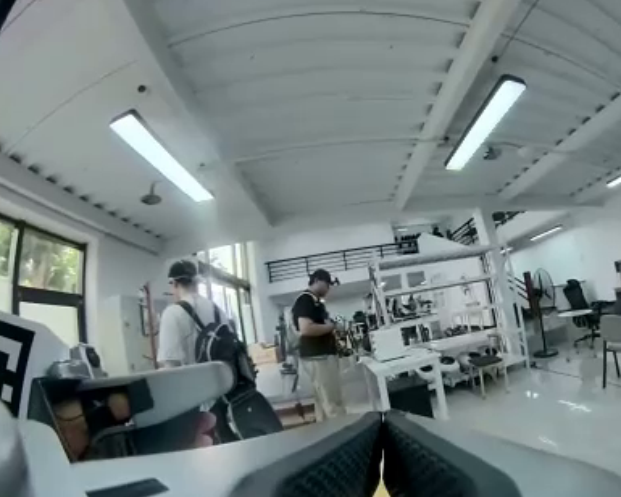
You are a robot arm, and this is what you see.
- Which of the spot at (x=271, y=173) and the spot at (x=247, y=152) is at the greater distance from the camera?
= spot at (x=271, y=173)
- How far does the spot at (x=397, y=171) lie from the point of view of this shot in feet? Just the number.
= 9.7
- Can you tell how far the spot at (x=473, y=181) is from the camera in feet? Just the number.
= 10.2
- Tell me if the spot at (x=295, y=347) is beyond 4.1 feet from the camera.
= Yes
- what depth is the spot at (x=592, y=375) at
Measure in feet. Just the number.
= 4.1
- Along the viewing direction, how far away is the spot at (x=458, y=415) in feet? Just the number.
= 5.7
- how far between the spot at (x=473, y=181) and the spot at (x=247, y=152)
Measure in feet. Just the number.
= 10.1
